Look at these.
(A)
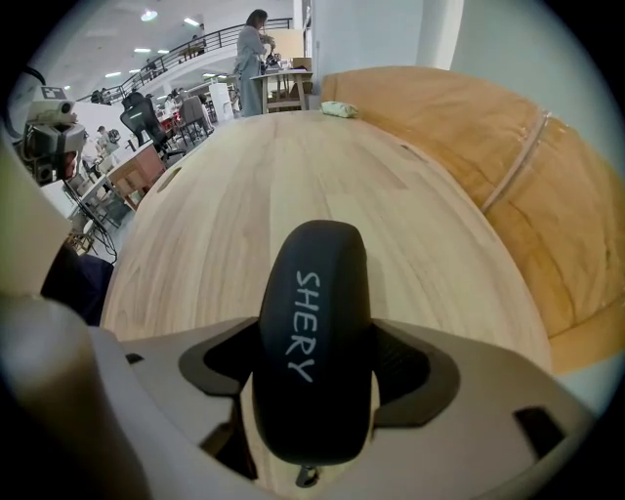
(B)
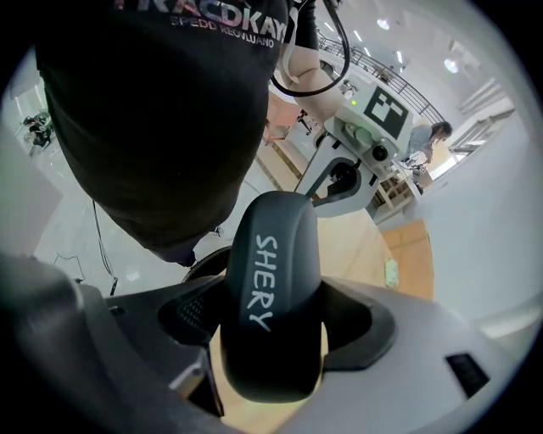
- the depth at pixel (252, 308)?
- 2.9 inches.
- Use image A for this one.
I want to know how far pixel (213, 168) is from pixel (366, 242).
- 14.2 inches.
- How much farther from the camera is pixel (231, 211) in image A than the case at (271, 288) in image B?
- 4.5 inches.
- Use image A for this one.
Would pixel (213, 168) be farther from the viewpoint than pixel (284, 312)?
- Yes.
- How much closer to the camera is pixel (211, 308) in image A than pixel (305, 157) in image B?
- 62.0 inches.
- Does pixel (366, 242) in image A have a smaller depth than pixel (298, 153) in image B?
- Yes.
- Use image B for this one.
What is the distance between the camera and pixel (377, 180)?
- 5.4 inches.
